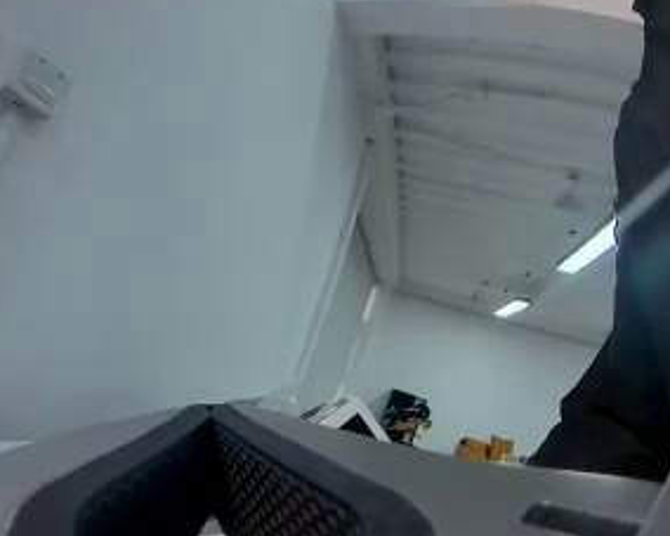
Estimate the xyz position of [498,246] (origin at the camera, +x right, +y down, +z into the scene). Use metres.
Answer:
(1.596, -0.184, 3.568)

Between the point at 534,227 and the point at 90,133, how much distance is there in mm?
3347

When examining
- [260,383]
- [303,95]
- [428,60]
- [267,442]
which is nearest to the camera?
[267,442]

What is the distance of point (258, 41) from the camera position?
87.4cm

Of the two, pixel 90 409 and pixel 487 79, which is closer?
pixel 90 409

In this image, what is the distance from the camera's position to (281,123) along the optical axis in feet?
3.696

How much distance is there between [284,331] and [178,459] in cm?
161.5

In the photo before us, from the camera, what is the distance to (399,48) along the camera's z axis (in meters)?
1.821

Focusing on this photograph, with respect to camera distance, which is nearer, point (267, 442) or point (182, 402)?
point (267, 442)

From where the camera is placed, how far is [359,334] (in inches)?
217.17

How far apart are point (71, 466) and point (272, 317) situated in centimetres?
142.6

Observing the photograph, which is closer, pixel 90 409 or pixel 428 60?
pixel 90 409

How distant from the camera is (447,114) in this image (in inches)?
87.15

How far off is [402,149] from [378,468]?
2.808 m

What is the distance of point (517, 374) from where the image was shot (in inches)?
215.71

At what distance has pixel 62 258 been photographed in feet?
1.511

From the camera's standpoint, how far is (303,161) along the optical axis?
138.0 cm

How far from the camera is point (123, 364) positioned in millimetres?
670

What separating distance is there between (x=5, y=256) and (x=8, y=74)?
0.866ft

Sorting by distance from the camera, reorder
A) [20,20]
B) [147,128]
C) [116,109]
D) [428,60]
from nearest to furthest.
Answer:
[20,20] < [116,109] < [147,128] < [428,60]

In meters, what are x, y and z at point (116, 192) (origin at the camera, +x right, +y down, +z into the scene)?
(-0.381, -0.134, 0.540)

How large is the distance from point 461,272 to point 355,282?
1.307 metres

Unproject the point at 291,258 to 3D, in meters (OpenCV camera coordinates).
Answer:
(-0.180, -0.039, 1.516)
